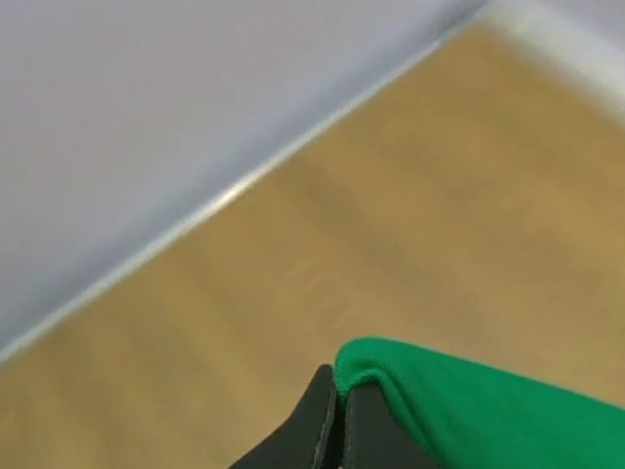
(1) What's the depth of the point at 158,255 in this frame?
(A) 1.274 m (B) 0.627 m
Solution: (B)
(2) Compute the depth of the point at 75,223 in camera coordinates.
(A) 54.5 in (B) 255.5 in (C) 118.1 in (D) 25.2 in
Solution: (D)
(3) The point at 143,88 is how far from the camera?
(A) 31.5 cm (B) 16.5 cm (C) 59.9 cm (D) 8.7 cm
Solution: (C)
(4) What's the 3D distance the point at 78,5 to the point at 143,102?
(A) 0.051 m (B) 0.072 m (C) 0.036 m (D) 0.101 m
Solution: (D)
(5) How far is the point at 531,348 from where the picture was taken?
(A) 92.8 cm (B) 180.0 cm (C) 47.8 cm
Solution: (C)
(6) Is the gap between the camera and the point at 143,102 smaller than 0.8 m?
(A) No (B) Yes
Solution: (B)
